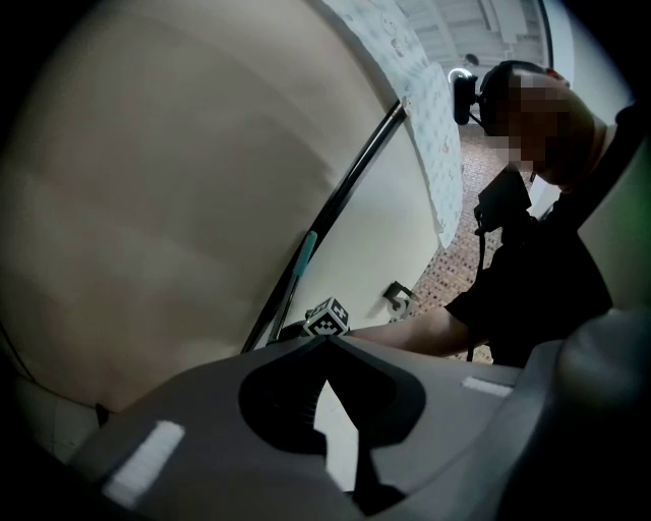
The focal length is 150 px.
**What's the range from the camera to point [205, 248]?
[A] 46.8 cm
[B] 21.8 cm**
B

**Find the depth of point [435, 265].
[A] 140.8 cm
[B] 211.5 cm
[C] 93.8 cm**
B

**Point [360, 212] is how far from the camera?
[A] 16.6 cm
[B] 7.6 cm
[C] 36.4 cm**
C

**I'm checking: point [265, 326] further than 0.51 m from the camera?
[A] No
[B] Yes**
A

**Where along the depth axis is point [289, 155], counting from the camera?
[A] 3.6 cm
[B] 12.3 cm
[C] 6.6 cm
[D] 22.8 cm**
D

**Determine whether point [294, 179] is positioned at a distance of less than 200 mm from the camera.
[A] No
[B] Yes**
A

